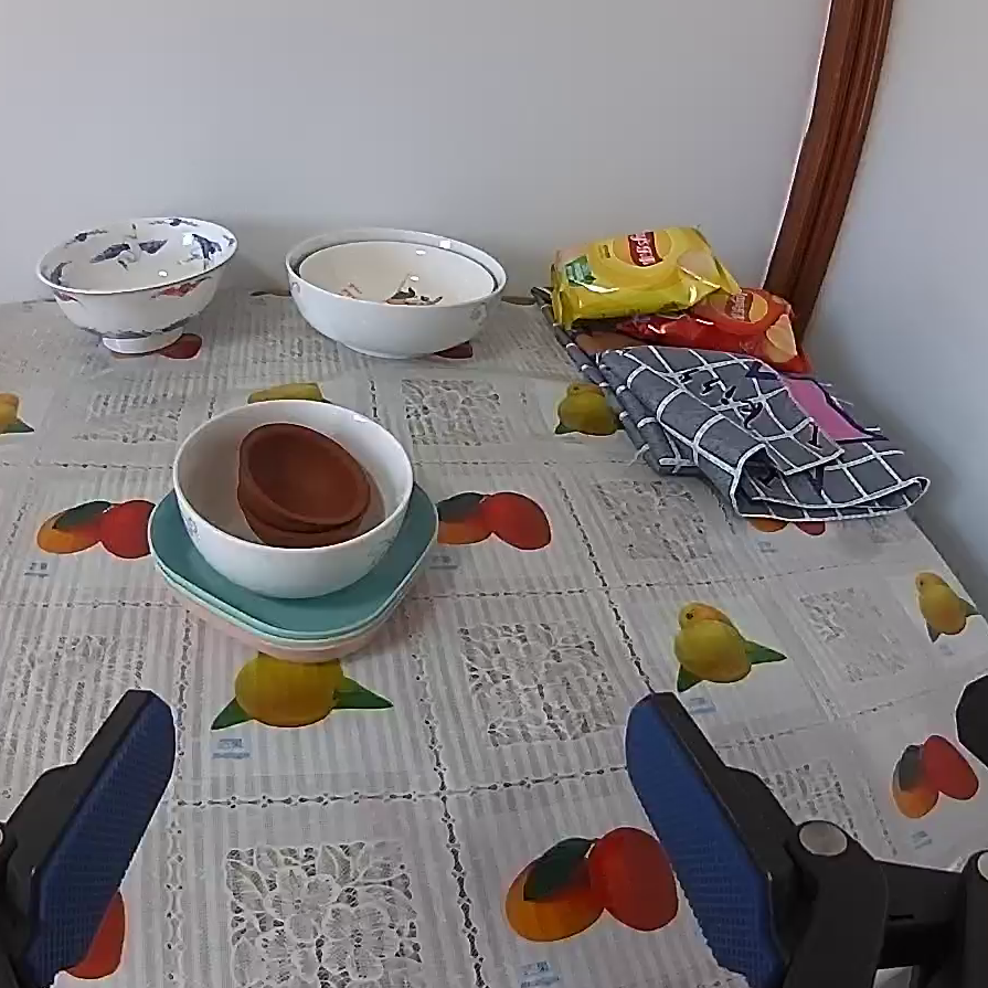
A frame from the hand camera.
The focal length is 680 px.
Not the length, the width: how wide is the large white bowl at (205,467)?
[a] 0.118m
[b] 1.046m
[c] 0.244m
[d] 0.506m
Answer: [a] 0.118m
How much is the distance from the large white bowl at (205,467) to the grey checked cloth at (690,393)?
[a] 0.637m
[b] 0.355m
Answer: [b] 0.355m
